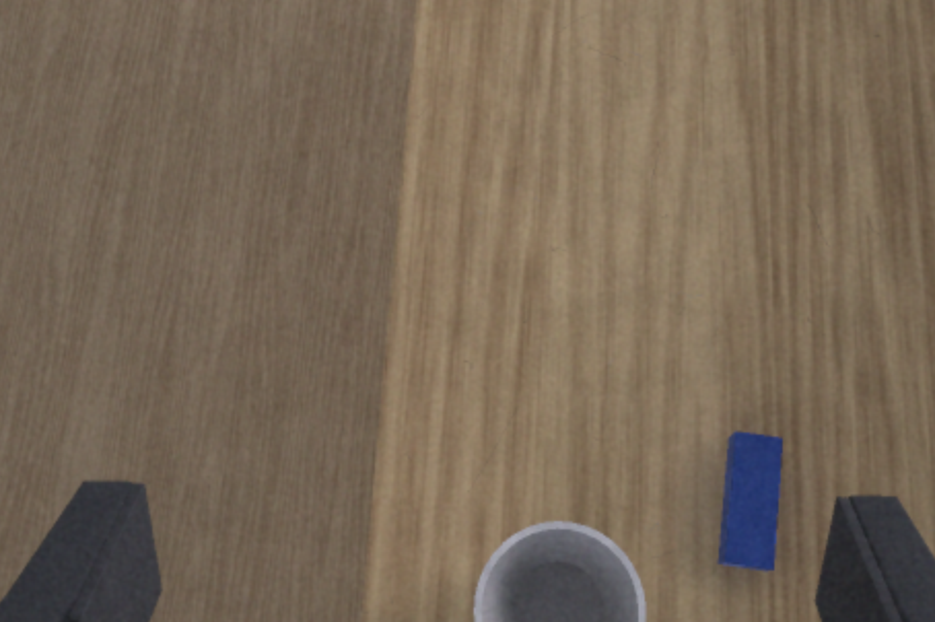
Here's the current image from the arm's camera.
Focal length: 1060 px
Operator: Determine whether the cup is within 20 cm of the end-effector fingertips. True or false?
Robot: False
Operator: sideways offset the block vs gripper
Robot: 11.8 cm to the right
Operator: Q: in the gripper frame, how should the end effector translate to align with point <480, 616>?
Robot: 0.8 cm to the left, then 21.2 cm down
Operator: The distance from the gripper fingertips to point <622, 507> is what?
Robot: Roughly 37.0 cm
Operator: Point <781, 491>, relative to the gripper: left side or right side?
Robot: Right
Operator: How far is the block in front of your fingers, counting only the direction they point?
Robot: Roughly 26.4 cm
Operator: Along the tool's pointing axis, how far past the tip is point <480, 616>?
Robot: Roughly 18.8 cm
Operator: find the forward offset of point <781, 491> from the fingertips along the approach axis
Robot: Roughly 28.4 cm
